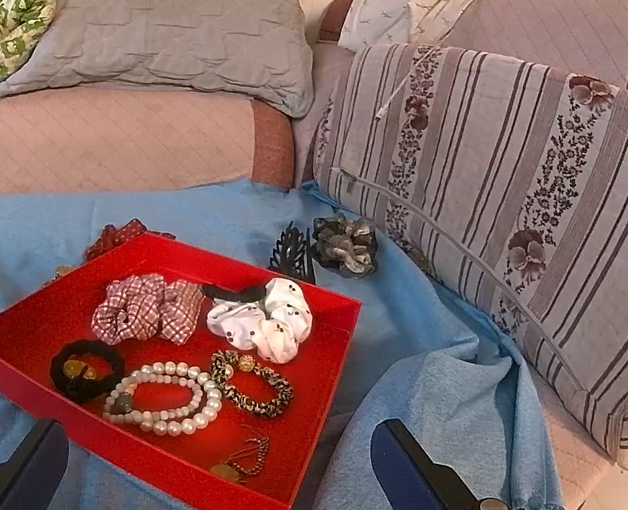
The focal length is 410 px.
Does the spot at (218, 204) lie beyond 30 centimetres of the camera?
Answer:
yes
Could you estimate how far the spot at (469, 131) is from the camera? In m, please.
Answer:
0.506 metres or so.
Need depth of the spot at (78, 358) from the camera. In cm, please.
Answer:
About 25.5 centimetres.
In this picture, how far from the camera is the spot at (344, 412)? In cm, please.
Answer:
Depth: 29.3 centimetres.
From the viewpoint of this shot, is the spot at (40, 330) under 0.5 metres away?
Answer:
yes
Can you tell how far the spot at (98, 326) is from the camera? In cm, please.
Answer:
Around 26.8 centimetres.
